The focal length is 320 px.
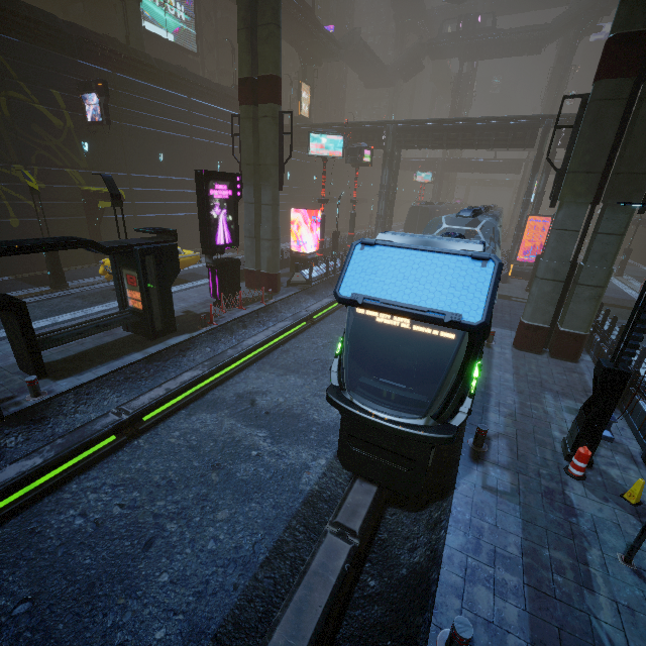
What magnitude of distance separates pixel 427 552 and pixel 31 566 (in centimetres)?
719

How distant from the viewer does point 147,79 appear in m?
23.5

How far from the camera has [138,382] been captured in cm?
1055

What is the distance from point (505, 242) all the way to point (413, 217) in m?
22.6

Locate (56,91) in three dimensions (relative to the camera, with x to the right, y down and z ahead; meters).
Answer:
(-15.37, -13.34, 18.59)

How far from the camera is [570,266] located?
11.9 metres

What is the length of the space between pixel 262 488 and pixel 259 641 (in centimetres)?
286

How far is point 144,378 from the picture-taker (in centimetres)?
1074

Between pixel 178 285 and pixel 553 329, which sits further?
pixel 178 285

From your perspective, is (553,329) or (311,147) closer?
(553,329)

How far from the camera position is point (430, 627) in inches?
177

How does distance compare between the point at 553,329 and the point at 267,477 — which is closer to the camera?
the point at 267,477

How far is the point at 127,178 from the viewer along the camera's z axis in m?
23.1

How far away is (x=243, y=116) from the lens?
616 inches

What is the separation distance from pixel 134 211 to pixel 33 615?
24868mm

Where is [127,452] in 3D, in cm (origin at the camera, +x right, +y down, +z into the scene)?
(-511, 339, 845)

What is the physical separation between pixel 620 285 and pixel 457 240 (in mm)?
29026

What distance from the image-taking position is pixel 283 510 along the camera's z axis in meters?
7.19

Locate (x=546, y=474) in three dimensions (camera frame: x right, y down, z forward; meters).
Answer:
(4.95, 3.36, 7.15)

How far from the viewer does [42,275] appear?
19.2m

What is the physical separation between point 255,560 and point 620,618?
5818mm

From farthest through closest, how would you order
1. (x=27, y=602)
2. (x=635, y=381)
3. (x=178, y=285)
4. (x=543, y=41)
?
(x=543, y=41)
(x=178, y=285)
(x=635, y=381)
(x=27, y=602)

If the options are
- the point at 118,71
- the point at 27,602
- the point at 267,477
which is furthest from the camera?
the point at 118,71
